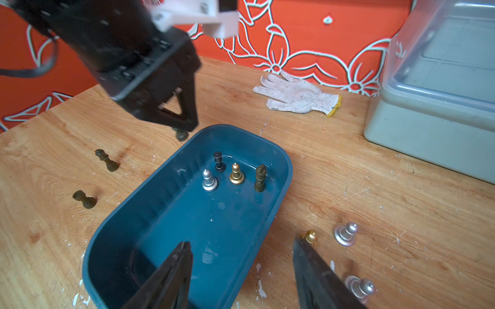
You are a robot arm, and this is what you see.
**Question:** In this photo, which edge of the white glove faces toward the silver pawn at (210, 182): left or right?
**Answer:** left

**Question:** In a depth map from this camera where larger values mean farther, would the gold pawn at (238, 175) have a larger value than the white glove?
**Answer:** no

**Question:** Viewing this photo upside down, on which side of the silver pawn at (210, 182) does the white glove appear: right or left?
**Answer:** left

**Question:** Assuming identical actual sizes, which would cover more pixels: the silver pawn at (210, 182) or the white glove?
**Answer:** the silver pawn

